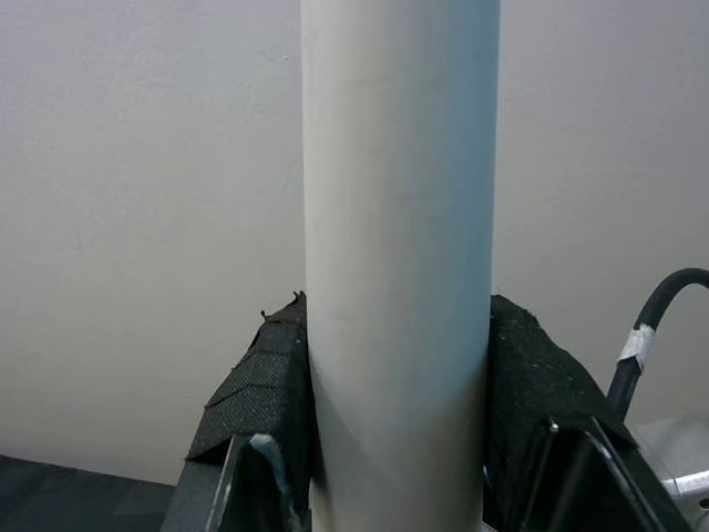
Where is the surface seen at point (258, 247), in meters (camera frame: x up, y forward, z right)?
(0.017, 0.374, -0.084)

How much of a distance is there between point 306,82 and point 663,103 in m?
0.380

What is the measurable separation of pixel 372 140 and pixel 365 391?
0.038 meters

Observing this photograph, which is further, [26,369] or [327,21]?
[26,369]

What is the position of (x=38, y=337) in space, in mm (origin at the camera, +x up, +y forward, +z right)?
(-60, 393, -283)

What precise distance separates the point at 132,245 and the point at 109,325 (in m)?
0.078

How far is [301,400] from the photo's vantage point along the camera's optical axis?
2.90 inches

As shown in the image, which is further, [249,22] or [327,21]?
[249,22]

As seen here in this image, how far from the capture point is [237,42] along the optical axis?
1.056 feet

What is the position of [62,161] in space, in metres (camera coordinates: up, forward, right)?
(0.083, 0.347, -0.231)

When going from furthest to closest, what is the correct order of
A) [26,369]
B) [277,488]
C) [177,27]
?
[26,369] > [177,27] > [277,488]

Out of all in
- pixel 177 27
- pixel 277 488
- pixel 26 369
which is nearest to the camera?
pixel 277 488

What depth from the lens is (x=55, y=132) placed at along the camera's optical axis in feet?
1.116

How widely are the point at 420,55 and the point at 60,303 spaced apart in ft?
1.384

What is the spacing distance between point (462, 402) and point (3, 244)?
42.7 cm

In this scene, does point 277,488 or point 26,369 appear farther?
point 26,369

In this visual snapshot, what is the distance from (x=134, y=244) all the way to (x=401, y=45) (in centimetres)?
36.3

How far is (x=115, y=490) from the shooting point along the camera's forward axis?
16.25 inches

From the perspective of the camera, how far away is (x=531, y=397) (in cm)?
6.5

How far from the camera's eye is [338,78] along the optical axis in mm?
66

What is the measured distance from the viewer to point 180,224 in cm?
36.6

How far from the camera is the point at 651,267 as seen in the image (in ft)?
1.273

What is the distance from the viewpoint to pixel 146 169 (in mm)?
351
